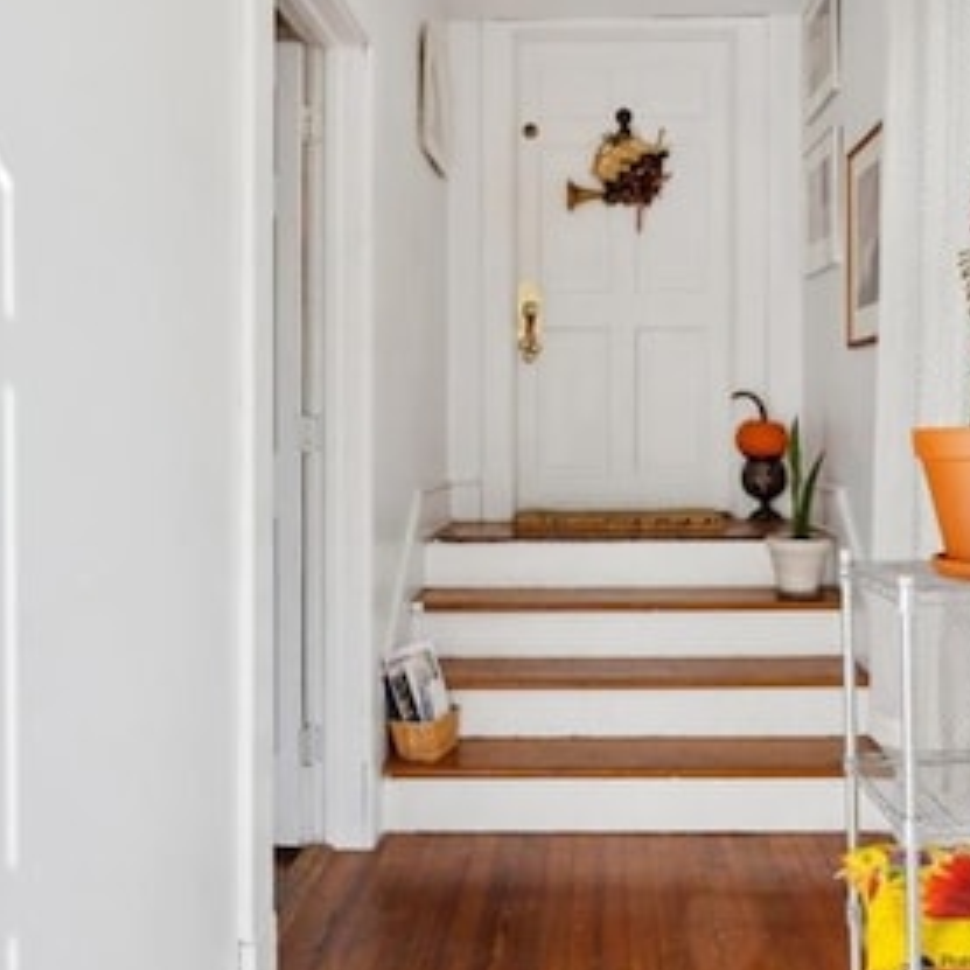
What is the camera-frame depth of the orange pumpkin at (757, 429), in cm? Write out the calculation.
Edge pixels: (751, 390), (751, 460)
Actual span across the view ≈ 24.6 cm
Span in pixels = 460 - 390 = 70 px
Focal length ≈ 1150 px
Distance from the camera = focal length × actual span / span in pixels = 1150 × 24.6 / 70 = 404.1 cm
